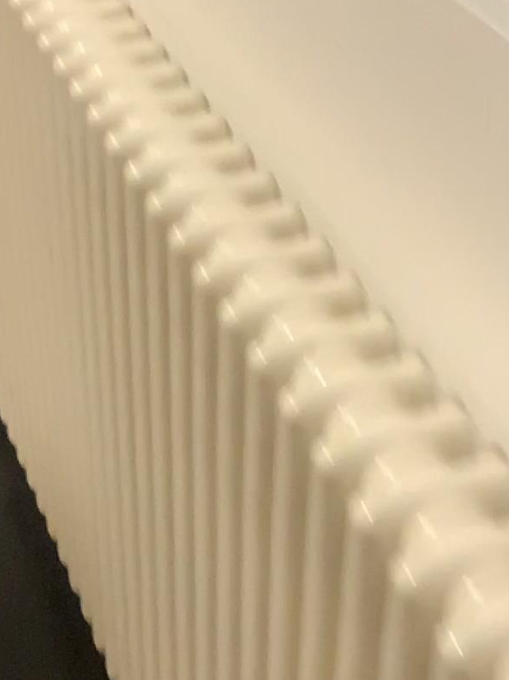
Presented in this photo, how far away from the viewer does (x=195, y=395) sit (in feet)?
3.13

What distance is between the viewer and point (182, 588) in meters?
1.14

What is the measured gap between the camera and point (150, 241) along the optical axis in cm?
97

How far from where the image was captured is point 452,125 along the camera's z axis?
766 mm

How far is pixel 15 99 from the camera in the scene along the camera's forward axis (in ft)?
4.12

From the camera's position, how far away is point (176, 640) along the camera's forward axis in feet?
4.02

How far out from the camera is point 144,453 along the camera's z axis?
1.15m

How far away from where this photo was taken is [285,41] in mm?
948
